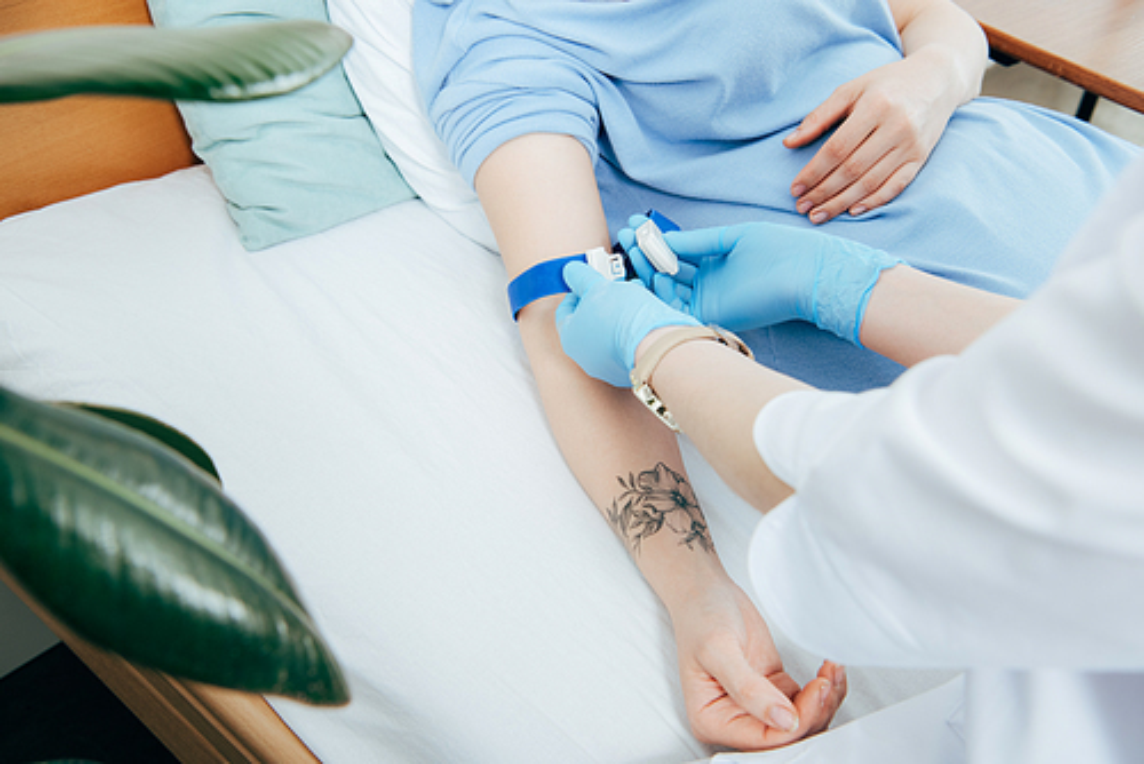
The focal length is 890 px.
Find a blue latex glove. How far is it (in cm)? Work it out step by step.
Pixel: (767, 275)
Edge pixels: (632, 264), (900, 261)
Apparent span = √((900 − 632)² + (264 − 261)²) = 268 px
True span ≈ 18.0 cm
Depth = focal length × true span / apparent span = 890 × 18.0 / 268 = 59.8 cm
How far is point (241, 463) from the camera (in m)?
0.601
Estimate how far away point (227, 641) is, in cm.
27.3
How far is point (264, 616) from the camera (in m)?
0.280
